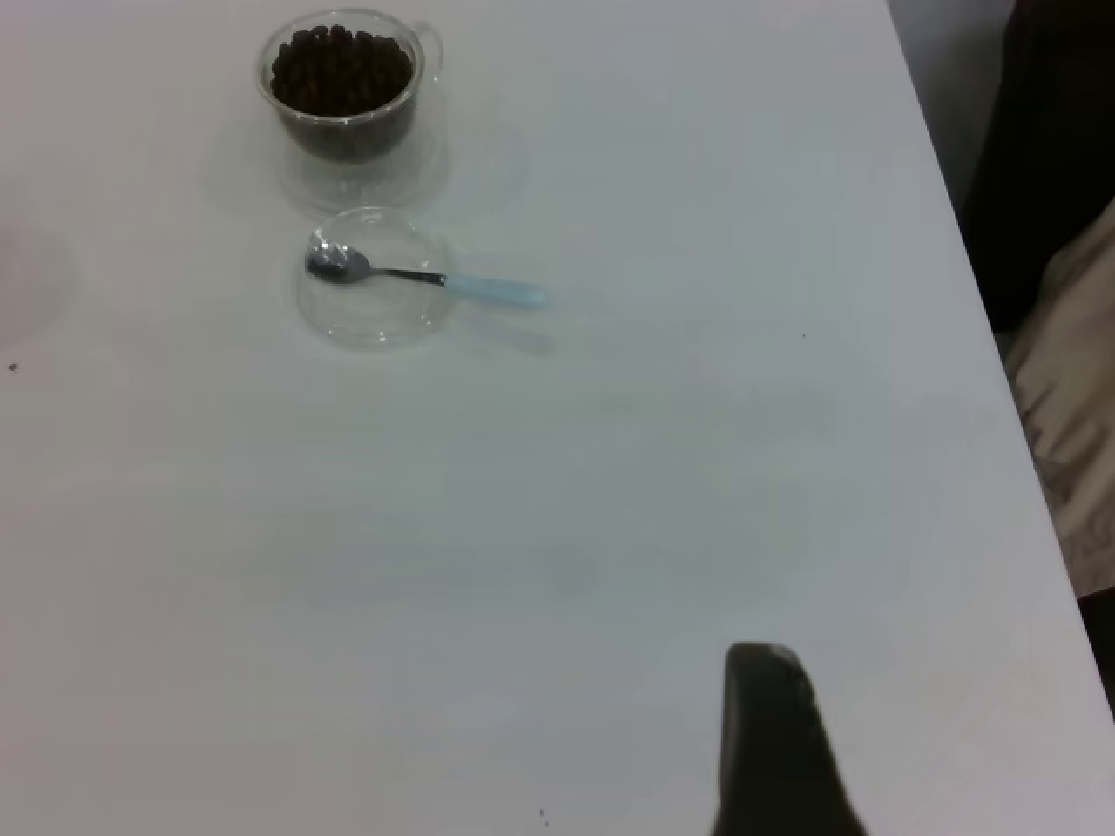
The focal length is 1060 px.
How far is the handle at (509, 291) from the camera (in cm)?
57.6
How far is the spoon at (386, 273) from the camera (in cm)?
57.3
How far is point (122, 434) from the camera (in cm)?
52.3
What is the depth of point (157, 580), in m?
0.49
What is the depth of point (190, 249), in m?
0.58
